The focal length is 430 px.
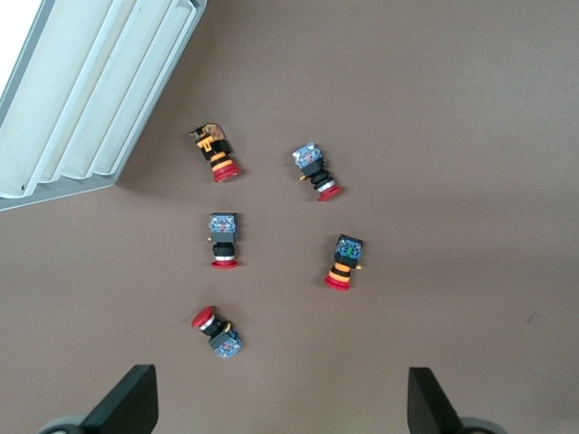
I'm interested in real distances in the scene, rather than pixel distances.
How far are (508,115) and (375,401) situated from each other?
1.555ft

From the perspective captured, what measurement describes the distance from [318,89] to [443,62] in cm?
17.3

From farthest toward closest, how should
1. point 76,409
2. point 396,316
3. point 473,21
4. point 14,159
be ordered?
point 76,409, point 396,316, point 473,21, point 14,159

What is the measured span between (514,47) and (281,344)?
536mm

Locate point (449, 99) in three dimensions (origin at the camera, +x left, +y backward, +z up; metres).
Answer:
(-0.219, -0.579, 0.161)

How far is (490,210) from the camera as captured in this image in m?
0.603

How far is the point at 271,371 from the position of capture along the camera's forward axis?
0.665 m

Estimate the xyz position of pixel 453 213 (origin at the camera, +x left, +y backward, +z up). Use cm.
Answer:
(-23.7, -60.6, 0.5)

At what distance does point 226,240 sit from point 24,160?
26.9cm

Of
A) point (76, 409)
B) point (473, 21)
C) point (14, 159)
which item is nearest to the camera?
point (14, 159)

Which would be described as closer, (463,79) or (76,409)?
(463,79)

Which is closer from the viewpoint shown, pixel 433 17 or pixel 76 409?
pixel 433 17

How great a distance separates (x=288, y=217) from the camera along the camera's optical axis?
620 mm

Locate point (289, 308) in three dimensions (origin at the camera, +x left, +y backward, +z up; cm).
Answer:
(0.0, -64.5, -14.0)

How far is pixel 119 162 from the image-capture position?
0.602 metres

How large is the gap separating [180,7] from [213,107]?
128 mm

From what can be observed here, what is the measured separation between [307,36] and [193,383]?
0.545 m

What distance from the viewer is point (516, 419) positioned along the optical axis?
657mm

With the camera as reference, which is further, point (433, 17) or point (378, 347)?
point (378, 347)

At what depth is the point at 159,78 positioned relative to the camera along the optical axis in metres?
0.574

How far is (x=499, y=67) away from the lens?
0.569 metres

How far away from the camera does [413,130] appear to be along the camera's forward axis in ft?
1.933

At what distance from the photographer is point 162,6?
0.488 meters
